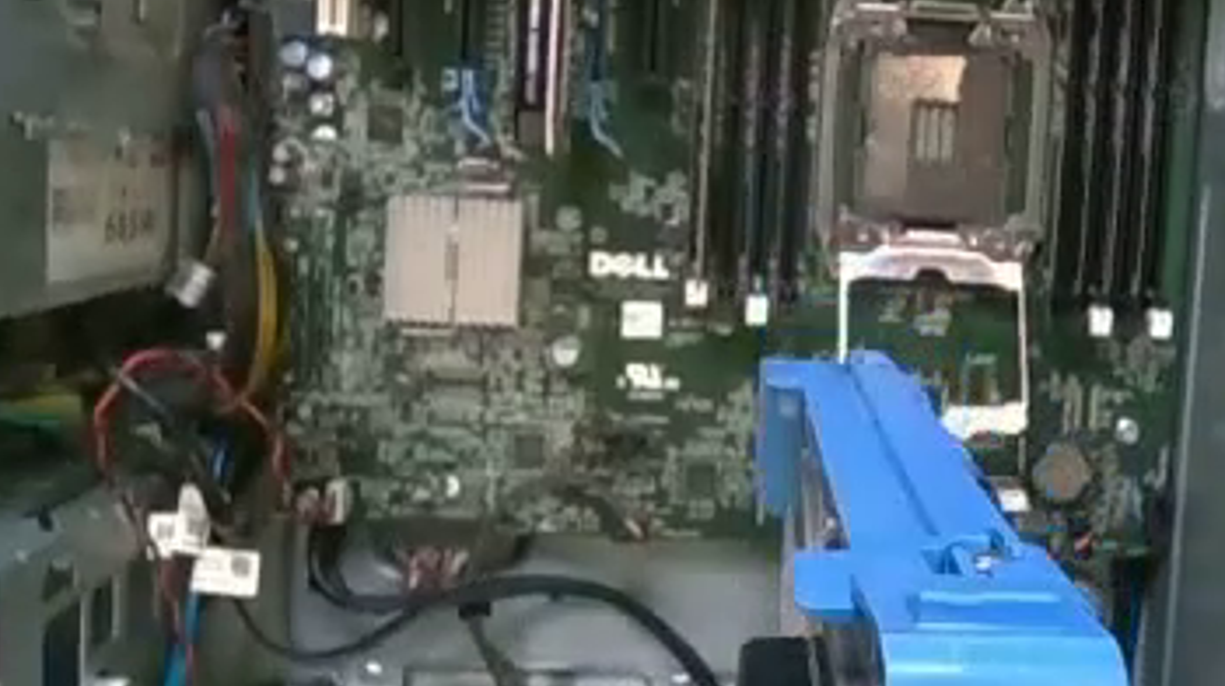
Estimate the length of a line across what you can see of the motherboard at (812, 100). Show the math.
Physical span ≈ 31.1 cm
Endpoints: (269, 85), (1192, 111)
Span in the image = sqrt((1192 - 269)^2 + (111 - 85)^2) = 923 px
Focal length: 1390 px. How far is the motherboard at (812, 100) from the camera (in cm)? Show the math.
Depth = focal length * physical span / span in the image = 1390 * 31.1 / 923 = 46.8 cm
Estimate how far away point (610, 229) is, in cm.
47.2
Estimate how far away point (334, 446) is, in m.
0.47
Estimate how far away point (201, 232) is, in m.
0.46
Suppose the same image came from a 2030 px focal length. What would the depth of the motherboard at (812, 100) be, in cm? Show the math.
Depth = focal length * physical span / span in the image = 2030 * 31.1 / 923 = 68.4 cm
